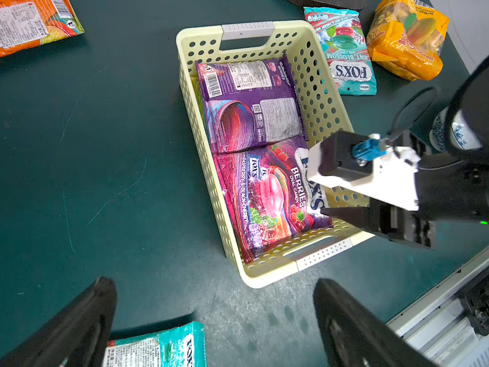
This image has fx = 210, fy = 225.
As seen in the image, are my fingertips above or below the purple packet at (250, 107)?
Below.
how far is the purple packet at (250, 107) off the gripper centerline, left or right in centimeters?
5.0 cm right.
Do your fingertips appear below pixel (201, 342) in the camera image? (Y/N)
N.
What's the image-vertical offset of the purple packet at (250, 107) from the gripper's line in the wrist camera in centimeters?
2.6 cm up.
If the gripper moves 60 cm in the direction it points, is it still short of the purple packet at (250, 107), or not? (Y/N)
N.
